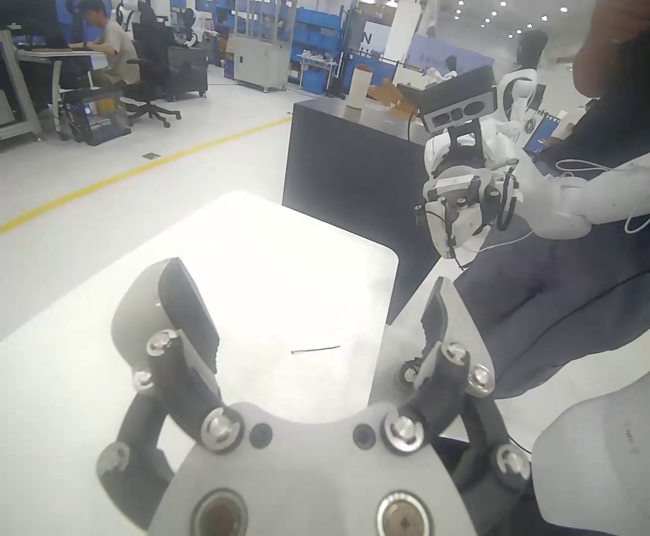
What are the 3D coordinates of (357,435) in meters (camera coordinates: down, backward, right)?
(0.042, -0.060, 0.010)

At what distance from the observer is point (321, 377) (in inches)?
16.97

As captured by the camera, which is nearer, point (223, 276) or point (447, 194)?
point (447, 194)

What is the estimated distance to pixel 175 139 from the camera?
8.303 ft

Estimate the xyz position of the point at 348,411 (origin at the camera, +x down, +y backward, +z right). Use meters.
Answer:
(0.238, -0.398, 0.053)

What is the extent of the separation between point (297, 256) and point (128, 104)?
3335mm

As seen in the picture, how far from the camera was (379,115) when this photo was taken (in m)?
0.999

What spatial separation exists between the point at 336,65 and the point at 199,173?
4420 millimetres

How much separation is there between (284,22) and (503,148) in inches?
237.96

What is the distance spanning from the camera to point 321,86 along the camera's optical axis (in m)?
5.027

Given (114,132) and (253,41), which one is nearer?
(114,132)

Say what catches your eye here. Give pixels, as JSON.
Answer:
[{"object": "spare zip tie", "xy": [315, 349]}]

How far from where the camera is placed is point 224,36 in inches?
180.23

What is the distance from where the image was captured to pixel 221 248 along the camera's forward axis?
614 millimetres

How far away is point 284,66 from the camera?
15.453 ft

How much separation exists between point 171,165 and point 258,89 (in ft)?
12.462

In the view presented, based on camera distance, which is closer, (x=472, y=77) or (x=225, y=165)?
(x=472, y=77)

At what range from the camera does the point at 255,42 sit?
4279mm
